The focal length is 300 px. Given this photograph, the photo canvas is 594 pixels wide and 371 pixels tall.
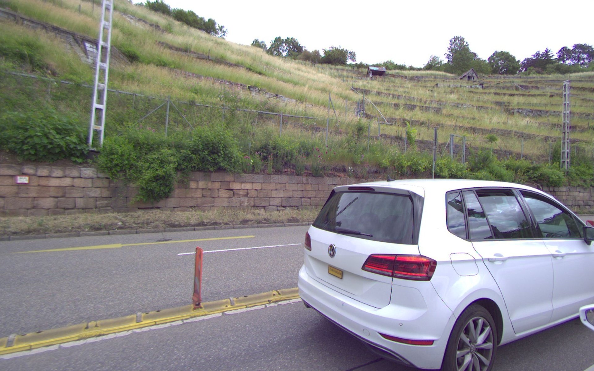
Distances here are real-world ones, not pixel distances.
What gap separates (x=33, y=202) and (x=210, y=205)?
15.5 ft

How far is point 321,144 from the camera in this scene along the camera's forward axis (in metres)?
14.4

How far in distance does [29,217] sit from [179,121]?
542 cm

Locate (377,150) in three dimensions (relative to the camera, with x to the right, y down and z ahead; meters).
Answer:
(3.95, -1.79, 15.35)

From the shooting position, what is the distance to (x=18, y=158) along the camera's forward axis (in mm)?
8120

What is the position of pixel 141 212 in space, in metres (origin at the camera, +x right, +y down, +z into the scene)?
(-4.85, 0.73, 9.37)

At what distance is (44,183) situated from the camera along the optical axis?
8294 mm

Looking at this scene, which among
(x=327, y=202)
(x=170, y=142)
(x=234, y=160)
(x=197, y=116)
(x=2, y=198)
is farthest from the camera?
(x=197, y=116)

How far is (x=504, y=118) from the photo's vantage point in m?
31.0

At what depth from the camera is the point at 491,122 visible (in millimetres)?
29169

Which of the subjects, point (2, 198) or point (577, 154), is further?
point (577, 154)

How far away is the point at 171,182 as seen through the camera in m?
9.92

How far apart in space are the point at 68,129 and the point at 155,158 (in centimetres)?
253

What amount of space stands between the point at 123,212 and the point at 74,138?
2465mm

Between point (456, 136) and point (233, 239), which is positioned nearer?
point (233, 239)

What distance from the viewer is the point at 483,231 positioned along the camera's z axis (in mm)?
2559

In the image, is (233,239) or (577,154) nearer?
(233,239)

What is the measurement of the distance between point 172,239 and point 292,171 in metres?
5.76

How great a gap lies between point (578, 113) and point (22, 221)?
49.1 meters

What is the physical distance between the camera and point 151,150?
9904 mm

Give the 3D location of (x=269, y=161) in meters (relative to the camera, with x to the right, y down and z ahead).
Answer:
(-1.17, -0.98, 11.88)

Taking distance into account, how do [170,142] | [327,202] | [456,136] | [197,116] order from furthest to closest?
[456,136] → [197,116] → [170,142] → [327,202]

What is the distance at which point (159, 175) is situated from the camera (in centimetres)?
963
